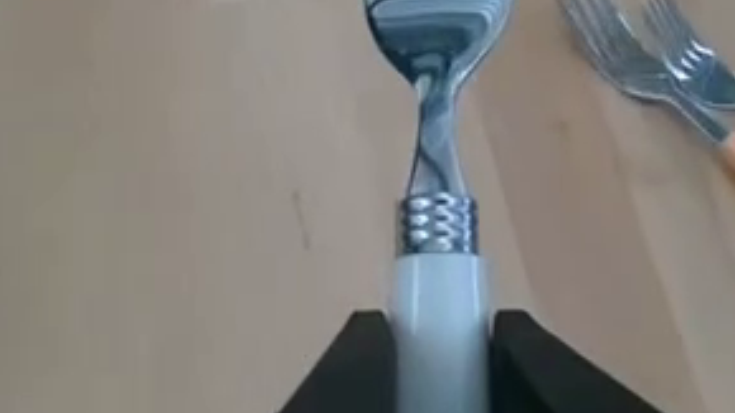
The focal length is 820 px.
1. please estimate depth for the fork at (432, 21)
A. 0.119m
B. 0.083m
A
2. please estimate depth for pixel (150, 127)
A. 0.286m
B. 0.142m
A
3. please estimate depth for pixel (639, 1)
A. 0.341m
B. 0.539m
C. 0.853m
A
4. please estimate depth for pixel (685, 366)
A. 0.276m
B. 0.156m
A
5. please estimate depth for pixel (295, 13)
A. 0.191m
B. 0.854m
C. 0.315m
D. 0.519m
C
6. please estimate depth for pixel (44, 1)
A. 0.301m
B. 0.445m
A
